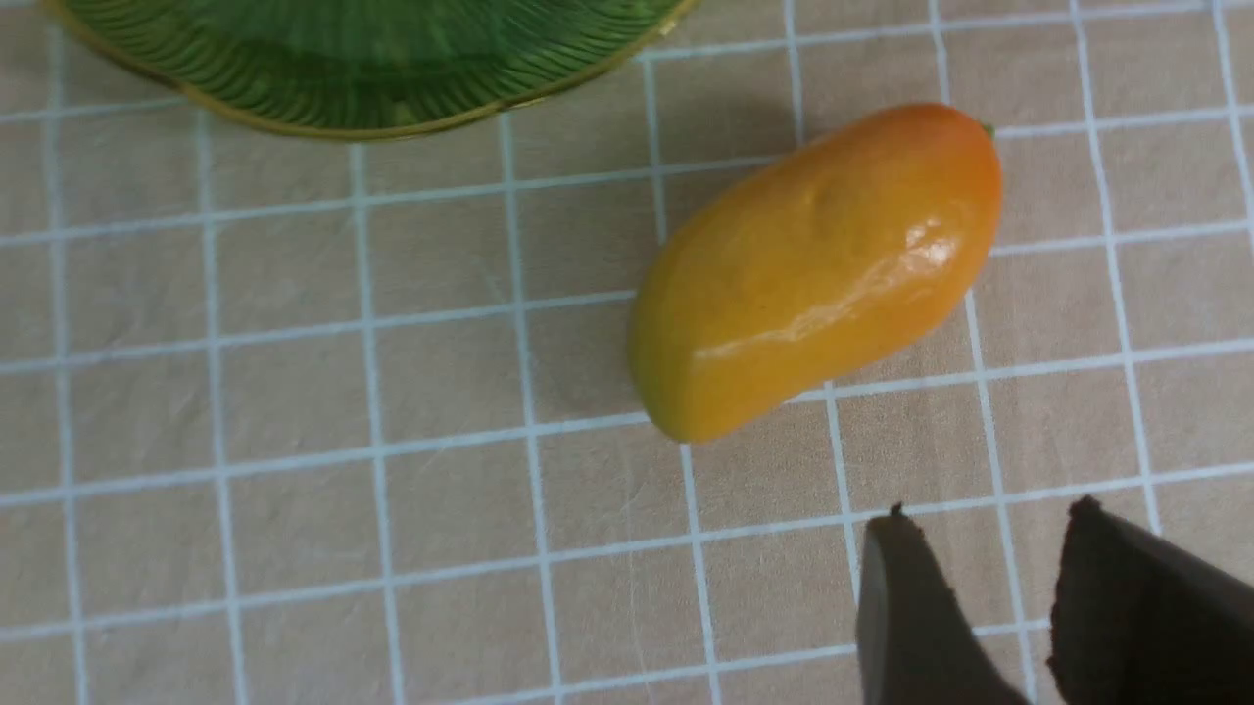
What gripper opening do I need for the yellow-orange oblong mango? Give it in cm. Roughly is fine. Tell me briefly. The breadth of the yellow-orange oblong mango is about 6 cm.
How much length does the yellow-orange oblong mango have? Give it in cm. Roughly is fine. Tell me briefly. The estimated length of the yellow-orange oblong mango is 11 cm.
